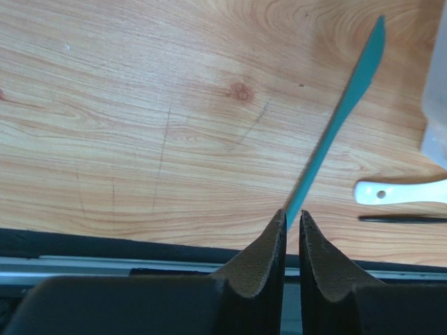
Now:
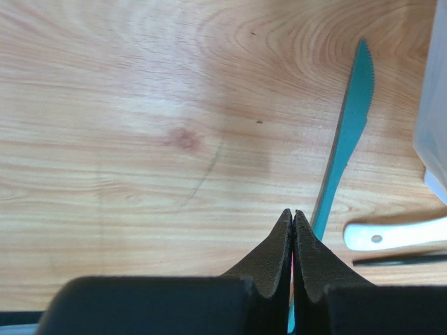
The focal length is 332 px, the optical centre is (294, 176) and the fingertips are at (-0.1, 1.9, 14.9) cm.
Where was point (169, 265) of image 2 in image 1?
[209, 204]
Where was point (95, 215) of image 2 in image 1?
[158, 151]
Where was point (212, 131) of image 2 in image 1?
[264, 88]
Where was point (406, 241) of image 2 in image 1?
[403, 199]
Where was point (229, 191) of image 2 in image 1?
[269, 141]
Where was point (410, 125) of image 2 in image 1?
[414, 101]
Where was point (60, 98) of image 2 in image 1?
[153, 48]
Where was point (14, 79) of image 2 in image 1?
[121, 28]
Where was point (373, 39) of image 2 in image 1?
[392, 30]
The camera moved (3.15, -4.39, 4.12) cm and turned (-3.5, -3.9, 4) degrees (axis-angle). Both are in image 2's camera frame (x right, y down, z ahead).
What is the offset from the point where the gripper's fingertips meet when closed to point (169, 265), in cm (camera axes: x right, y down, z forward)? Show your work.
In image 1: (209, 204)
Lens distortion: small
Corrected for the turn = (209, 204) rotated by (3.5, 3.9, -4) degrees = (234, 188)
Parallax in y = 188 − 265 = -77 px
Pixels from centre = 188 − 176 = 12 px
Depth = (focal length × move down − pixels from centre × move ahead) / parallax = (332 × (-4.39) − 12 × 4.12) / (-77) = (-1457.48 − 49.44) / (-77) = -1506.92 / (-77) = 19.6 cm
Right of the camera = (x − centre x) × depth / focal length = (169 − 294) × 19.6 / 332 = -7.4 cm
Down from the camera = (y − centre y) × depth / focal length = (265 − 176) × 19.6 / 332 = 5.3 cm
From the fingertips = (right, down, depth) − fingertips = (-7.4, 5.3, 19.6) − (-0.1, 1.9, 14.9) = (-7.3, 3.4, 4.7) cm
If I closed now, would that point be between the fingertips? no
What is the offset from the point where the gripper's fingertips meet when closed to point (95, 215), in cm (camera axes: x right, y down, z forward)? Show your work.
In image 1: (158, 151)
Lens distortion: small
Corrected for the turn = (158, 151) rotated by (3.5, 3.9, -4) degrees = (181, 140)
Parallax in x = 181 − 95 = 86 px
Pixels from centre = 181 − 294 = -113 px
Depth = (focal length × move right − pixels from centre × move ahead) / parallax = (332 × 3.15 − (-113) × 4.12) / 86 = (1045.8 − (-465.56)) / 86 = 1511.36 / 86 = 17.6 cm
Right of the camera = (x − centre x) × depth / focal length = (95 − 294) × 17.6 / 332 = -10.5 cm
Down from the camera = (y − centre y) × depth / focal length = (215 − 176) × 17.6 / 332 = 2.1 cm
From the fingertips = (right, down, depth) − fingertips = (-10.5, 2.1, 17.6) − (-0.1, 1.9, 14.9) = (-10.4, 0.2, 2.7) cm
If I closed now, would that point be between the fingertips? no
